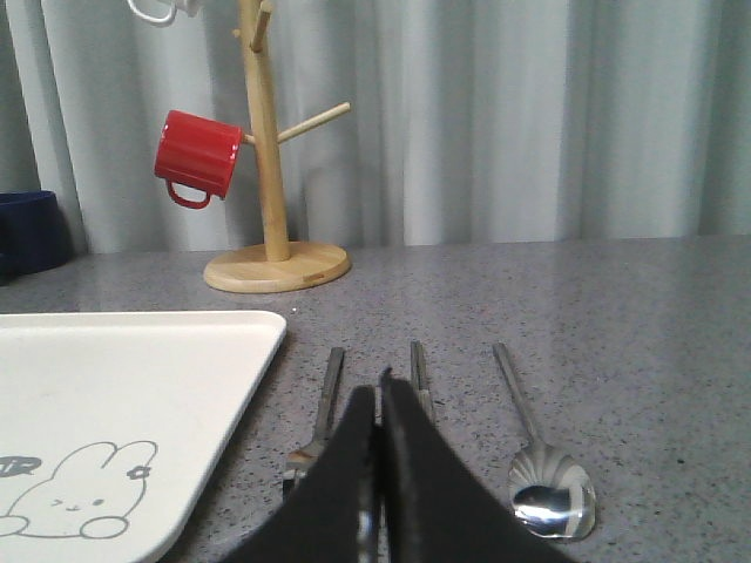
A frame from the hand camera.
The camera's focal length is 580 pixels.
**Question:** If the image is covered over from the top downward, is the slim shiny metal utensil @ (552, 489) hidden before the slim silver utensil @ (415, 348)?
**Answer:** no

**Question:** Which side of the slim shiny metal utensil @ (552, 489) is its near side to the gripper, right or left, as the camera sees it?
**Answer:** left

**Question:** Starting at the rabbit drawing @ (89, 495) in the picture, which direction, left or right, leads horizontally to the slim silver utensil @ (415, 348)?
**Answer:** right

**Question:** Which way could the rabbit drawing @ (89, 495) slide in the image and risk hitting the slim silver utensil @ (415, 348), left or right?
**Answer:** right

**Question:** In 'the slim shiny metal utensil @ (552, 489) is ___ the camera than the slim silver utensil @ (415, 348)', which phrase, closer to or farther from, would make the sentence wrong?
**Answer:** farther from

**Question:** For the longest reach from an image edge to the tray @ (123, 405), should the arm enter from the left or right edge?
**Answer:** right

